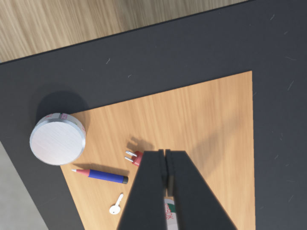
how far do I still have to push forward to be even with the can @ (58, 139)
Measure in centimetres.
24.8 centimetres or so.
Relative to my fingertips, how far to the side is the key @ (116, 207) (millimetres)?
Maybe 69 millimetres left.
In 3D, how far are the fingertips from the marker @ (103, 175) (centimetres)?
It's 37.2 centimetres.
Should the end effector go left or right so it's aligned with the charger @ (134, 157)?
Hmm, left.
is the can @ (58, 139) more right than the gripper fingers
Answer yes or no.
No
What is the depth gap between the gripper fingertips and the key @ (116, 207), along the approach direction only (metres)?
About 0.273 metres.
